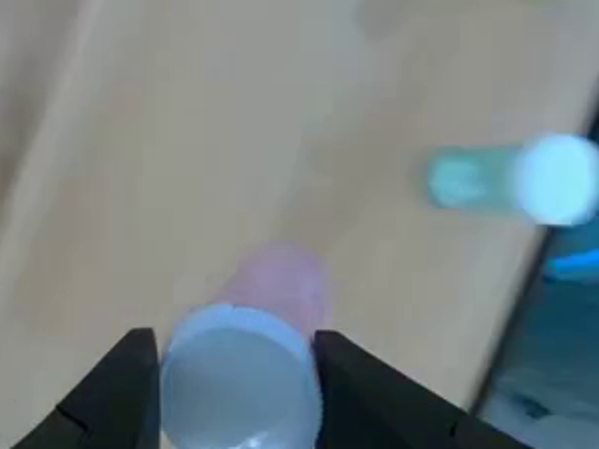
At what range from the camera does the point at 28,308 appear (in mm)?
217

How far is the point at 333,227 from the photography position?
9.87 inches

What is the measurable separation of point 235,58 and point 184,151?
0.125ft

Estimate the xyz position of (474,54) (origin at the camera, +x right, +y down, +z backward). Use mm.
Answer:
(64, -64, -262)

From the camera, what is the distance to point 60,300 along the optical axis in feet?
0.72

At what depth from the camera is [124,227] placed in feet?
0.74

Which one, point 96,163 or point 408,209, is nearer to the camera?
point 96,163

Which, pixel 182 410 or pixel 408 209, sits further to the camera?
pixel 408 209

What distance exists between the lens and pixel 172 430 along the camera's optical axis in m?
0.10

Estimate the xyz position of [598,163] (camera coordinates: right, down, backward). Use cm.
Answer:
(8.5, -1.7, -20.7)

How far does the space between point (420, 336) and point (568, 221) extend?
8.1 centimetres

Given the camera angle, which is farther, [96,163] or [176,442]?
[96,163]

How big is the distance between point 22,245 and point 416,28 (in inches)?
6.50

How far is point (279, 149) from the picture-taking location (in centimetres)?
24.2

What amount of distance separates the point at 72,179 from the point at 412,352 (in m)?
0.15

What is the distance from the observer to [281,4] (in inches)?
9.34

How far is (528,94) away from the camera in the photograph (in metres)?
0.27

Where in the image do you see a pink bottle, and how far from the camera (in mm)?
[237,390], 96 mm
